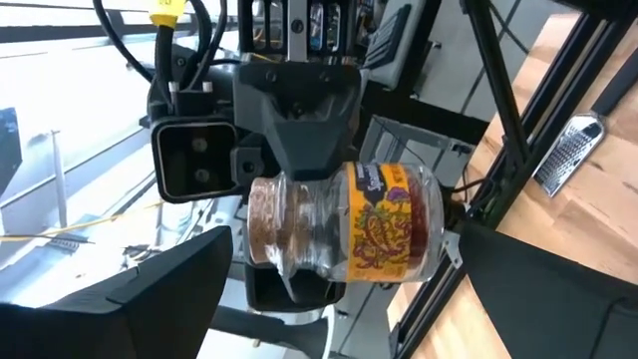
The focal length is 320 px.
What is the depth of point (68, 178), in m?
2.969
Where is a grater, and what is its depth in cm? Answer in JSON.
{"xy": [581, 135], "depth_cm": 42.4}
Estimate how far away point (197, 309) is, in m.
0.082
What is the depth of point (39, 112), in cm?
244.0
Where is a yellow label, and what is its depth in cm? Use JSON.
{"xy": [377, 180], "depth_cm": 9.7}
